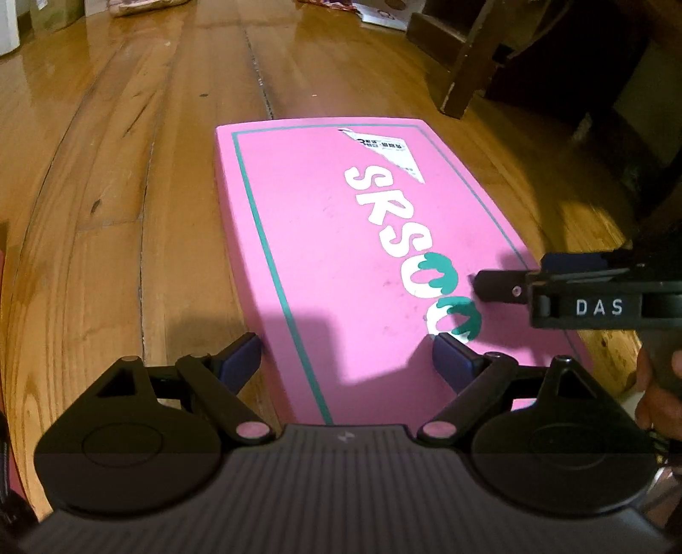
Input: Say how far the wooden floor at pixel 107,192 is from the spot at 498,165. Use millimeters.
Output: 454 mm
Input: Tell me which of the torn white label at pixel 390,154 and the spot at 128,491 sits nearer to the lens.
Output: The spot at 128,491
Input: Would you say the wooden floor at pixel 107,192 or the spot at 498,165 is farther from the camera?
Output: The spot at 498,165
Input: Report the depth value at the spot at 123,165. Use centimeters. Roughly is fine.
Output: 24 cm
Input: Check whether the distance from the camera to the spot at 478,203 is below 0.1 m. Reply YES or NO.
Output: NO
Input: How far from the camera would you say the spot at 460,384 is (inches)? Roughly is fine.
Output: 5 in
